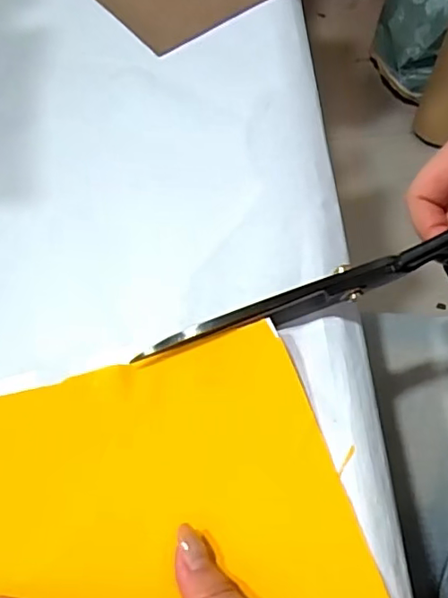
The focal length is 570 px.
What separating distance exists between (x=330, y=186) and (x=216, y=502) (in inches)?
8.24

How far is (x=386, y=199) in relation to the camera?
1.238 metres

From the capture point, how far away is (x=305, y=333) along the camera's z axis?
0.307 m

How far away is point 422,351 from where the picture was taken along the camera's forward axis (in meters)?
0.430

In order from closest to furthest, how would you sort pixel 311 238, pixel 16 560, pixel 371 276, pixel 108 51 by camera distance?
pixel 16 560
pixel 371 276
pixel 311 238
pixel 108 51

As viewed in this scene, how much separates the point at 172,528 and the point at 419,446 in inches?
8.34

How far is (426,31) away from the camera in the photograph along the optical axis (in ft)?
4.051

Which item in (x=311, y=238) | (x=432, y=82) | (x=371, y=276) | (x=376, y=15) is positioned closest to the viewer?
(x=371, y=276)

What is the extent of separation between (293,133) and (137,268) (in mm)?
145

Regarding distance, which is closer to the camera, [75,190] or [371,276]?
[371,276]

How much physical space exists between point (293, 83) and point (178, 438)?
0.867ft

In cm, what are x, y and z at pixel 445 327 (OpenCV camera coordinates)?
(18.5, 2.4, 45.1)

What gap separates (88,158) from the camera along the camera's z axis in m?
0.371

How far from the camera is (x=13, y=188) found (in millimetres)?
367

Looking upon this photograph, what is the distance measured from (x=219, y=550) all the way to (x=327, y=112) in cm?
149.5

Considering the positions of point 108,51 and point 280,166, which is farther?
point 108,51

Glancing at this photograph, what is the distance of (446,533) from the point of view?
0.387 m

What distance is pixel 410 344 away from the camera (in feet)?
1.430

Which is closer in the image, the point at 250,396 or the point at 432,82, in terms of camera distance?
the point at 250,396

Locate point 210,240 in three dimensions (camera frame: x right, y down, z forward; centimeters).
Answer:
(-0.7, -3.5, 34.3)

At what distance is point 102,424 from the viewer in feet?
0.958

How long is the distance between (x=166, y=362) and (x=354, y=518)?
121 millimetres

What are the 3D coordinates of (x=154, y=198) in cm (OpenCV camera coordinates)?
(-4.1, -6.2, 35.5)
